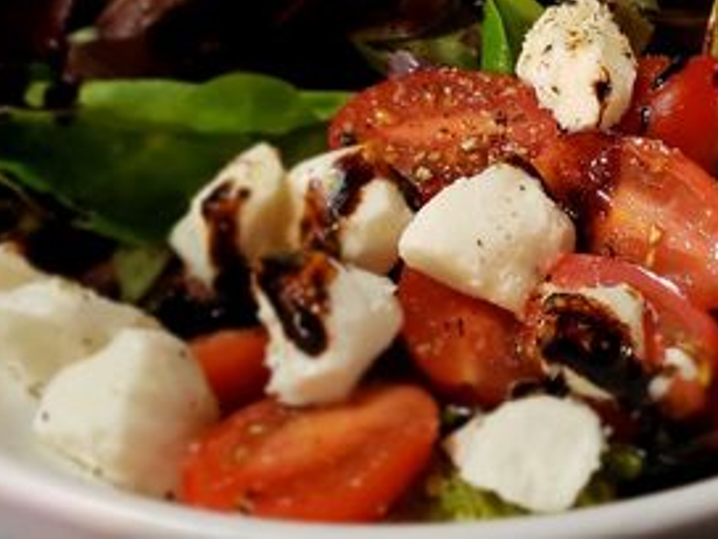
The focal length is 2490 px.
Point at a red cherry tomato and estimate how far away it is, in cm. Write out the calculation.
Position in the image: (315, 458)
Edges: (180, 482), (436, 434)
Apparent span = sqrt((436 - 180)^2 + (482 - 434)^2) = 260 px
Real span: about 3.7 cm
Depth = focal length * real span / apparent span = 2490 * 3.7 / 260 = 35.4 cm
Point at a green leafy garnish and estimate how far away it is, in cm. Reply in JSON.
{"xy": [96, 136], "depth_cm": 42.5}
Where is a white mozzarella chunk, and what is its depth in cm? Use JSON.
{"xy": [48, 326], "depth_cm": 38.2}
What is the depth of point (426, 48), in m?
0.435
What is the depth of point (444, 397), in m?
0.374
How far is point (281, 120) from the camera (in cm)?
42.8
